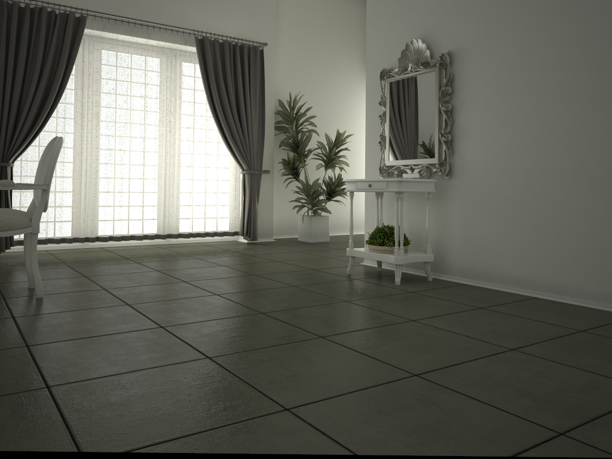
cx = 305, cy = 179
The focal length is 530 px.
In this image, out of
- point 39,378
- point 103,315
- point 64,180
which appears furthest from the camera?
point 64,180

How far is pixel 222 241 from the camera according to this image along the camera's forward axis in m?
7.10

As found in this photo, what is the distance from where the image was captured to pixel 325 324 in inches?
110

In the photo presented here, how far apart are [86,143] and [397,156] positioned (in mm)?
3472

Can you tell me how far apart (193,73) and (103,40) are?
110 centimetres

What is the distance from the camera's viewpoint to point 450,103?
4254 mm

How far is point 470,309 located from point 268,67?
4.96m

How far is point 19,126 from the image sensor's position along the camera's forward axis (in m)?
5.29

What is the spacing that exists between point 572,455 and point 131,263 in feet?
14.0

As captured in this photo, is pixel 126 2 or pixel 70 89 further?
pixel 126 2

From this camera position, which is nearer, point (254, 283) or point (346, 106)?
point (254, 283)

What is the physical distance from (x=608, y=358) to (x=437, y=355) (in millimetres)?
727

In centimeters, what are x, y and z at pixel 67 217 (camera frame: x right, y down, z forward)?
(-261, 41, 577)

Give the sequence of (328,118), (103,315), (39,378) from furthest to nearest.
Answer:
(328,118) > (103,315) > (39,378)

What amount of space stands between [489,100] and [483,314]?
1662 millimetres

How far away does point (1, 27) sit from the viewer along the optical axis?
208 inches

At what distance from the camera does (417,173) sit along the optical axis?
14.6 ft

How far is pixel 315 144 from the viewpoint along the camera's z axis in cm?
809

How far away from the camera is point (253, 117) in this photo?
6872mm

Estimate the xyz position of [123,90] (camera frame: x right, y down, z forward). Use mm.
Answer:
(-2113, -1031, 6106)

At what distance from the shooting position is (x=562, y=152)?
11.4ft

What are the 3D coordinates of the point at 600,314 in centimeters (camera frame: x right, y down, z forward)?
(173, 79, 310)

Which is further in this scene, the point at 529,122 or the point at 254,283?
the point at 254,283
